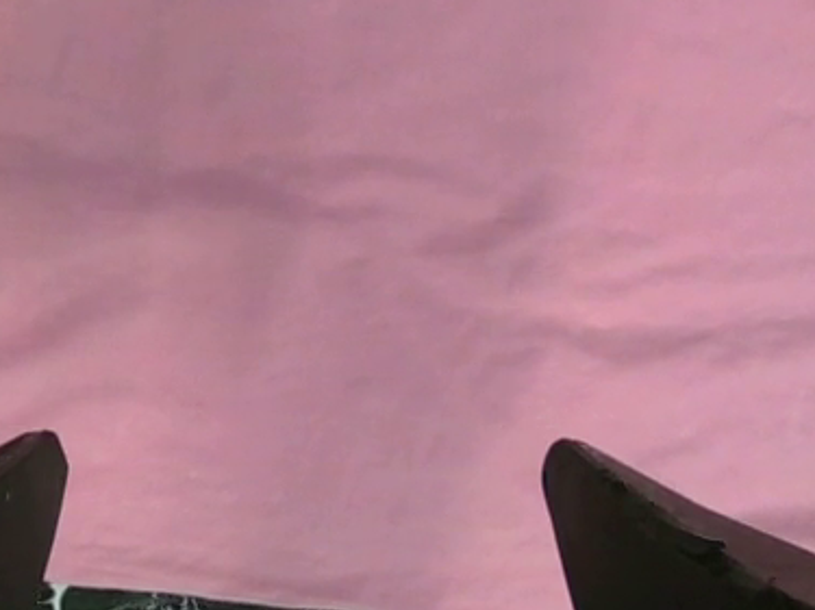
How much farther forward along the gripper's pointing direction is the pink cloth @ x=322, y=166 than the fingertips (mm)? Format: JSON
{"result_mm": 116}

